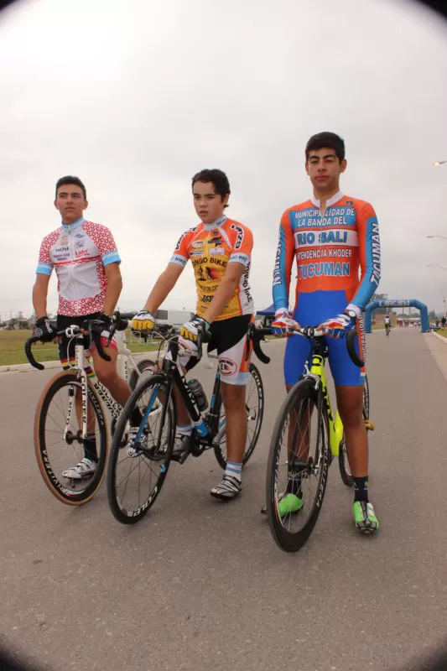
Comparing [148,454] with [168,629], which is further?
[148,454]

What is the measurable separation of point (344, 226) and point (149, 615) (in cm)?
224

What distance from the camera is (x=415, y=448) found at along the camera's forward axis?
5066 mm

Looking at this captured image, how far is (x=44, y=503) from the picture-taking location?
3529mm

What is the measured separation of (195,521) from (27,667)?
1477 mm

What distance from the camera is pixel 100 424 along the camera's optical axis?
3523mm

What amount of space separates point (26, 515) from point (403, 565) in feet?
7.42

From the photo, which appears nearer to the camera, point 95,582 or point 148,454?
point 95,582

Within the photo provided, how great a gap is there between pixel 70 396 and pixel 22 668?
186cm

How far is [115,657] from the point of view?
1.88 metres

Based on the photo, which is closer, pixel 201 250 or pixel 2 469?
pixel 201 250

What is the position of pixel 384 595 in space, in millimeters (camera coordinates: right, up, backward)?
(714, -1151, -2311)

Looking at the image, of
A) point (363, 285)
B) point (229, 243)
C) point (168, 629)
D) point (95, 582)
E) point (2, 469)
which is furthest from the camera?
point (2, 469)

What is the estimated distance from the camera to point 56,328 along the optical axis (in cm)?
373

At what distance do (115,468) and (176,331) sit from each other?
3.55ft

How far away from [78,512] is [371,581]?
1.86m

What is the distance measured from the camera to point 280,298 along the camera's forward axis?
313 centimetres

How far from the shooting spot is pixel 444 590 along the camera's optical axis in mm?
2344

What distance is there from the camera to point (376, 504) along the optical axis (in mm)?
3537

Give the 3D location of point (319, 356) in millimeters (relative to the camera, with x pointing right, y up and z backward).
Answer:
(550, -122, -2973)

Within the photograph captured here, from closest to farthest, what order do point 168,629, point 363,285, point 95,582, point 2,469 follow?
point 168,629, point 95,582, point 363,285, point 2,469

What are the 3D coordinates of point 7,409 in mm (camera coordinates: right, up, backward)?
(-2937, -1012, -7102)

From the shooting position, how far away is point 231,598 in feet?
7.50
